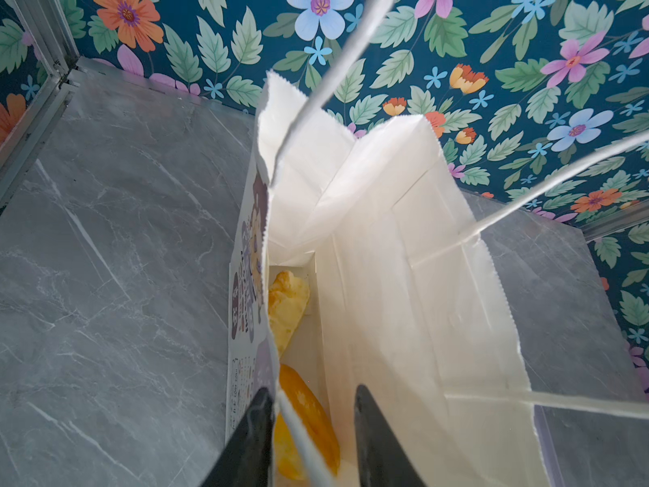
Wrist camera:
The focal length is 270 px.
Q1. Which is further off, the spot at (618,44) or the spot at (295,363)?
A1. The spot at (618,44).

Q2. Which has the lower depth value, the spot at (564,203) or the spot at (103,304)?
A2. The spot at (103,304).

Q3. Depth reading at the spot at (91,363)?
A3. Approx. 0.270 meters.

